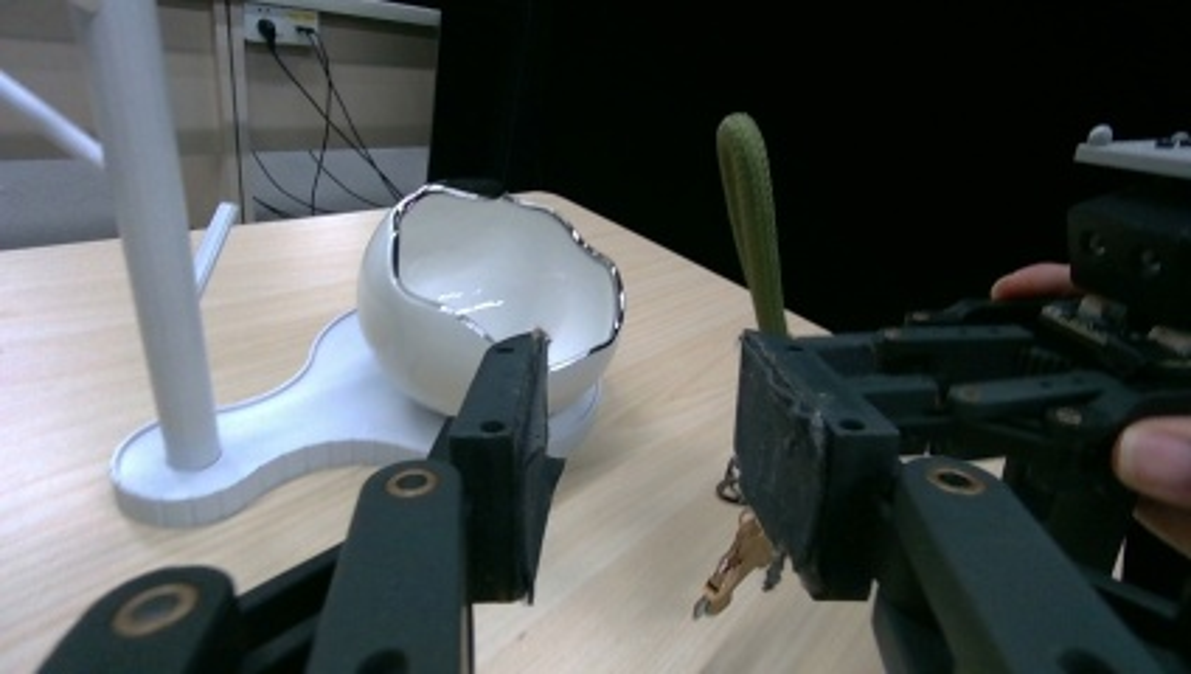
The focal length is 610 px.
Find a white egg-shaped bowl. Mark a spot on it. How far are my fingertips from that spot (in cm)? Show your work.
Where the fingertips would meet: at (647, 377), depth ≈ 11.4 cm
White egg-shaped bowl: at (481, 271), depth ≈ 36.3 cm
Ahead = object depth - fingertip depth = 36.3 - 11.4 = 24.9 cm
Right of the fingertips ≈ -7.7 cm
Down from the fingertips ≈ -4.7 cm
Distance = √(ahead² + right² + down²) = √(24.9² + (-7.7)² + (-4.7)²) = 26.5 cm
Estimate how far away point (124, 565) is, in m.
0.226
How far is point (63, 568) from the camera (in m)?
0.220
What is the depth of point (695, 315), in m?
0.518
